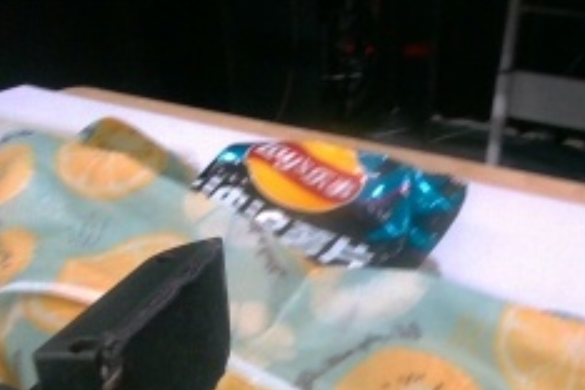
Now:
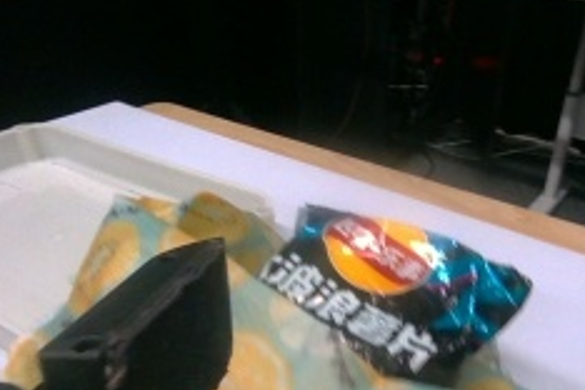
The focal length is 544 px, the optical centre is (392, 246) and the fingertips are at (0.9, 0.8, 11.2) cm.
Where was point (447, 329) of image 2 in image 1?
[381, 240]
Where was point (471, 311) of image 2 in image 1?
[406, 222]
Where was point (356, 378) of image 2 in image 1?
[286, 266]
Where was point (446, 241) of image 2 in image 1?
[376, 157]
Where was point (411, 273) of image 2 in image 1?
[341, 191]
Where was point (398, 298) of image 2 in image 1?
[329, 214]
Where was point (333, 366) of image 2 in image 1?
[259, 255]
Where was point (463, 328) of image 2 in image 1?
[398, 238]
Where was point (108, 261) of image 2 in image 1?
out of view
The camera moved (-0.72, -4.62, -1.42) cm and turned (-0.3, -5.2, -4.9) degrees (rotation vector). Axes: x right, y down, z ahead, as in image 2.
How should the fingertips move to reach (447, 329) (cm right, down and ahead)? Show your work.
In image 1: (381, 240)
Lens distortion: small
Without the rotation = (381, 240) rotated by (0.3, 5.2, 4.9) degrees = (431, 238)
Parallax in y = 238 - 329 = -91 px
Pixels from centre = 238 - 246 = -8 px
Depth = (focal length * move down - pixels from centre * move ahead) / parallax = (544 * (-4.62) - (-8) * (-1.42)) / (-91) = (-2513.28 - 11.36) / (-91) = -2524.64 / (-91) = 27.7 cm
Right of the camera = (x - centre x) * depth / focal length = (447 - 392) * 27.7 / 544 = 2.8 cm
Down from the camera = (y - centre y) * depth / focal length = (329 - 246) * 27.7 / 544 = 4.2 cm
From the fingertips = (right, down, depth) - fingertips = (2.8, 4.2, 27.7) - (0.9, 0.8, 11.2) = (1.9, 3.4, 16.5) cm
Would closing now pinch that exact spot? no
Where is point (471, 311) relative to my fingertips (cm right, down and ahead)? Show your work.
In image 1: (406, 222)
Lens distortion: small
Without the rotation = (406, 222) rotated by (0.3, 5.2, 4.9) degrees = (458, 222)
Parallax in y = 222 - 311 = -89 px
Pixels from centre = 222 - 246 = -24 px
Depth = (focal length * move down - pixels from centre * move ahead) / parallax = (544 * (-4.62) - (-24) * (-1.42)) / (-89) = (-2513.28 - 34.08) / (-89) = -2547.36 / (-89) = 28.6 cm
Right of the camera = (x - centre x) * depth / focal length = (471 - 392) * 28.6 / 544 = 4.2 cm
Down from the camera = (y - centre y) * depth / focal length = (311 - 246) * 28.6 / 544 = 3.4 cm
From the fingertips = (right, down, depth) - fingertips = (4.2, 3.4, 28.6) - (0.9, 0.8, 11.2) = (3.3, 2.6, 17.4) cm
Would closing now pinch that exact spot? no
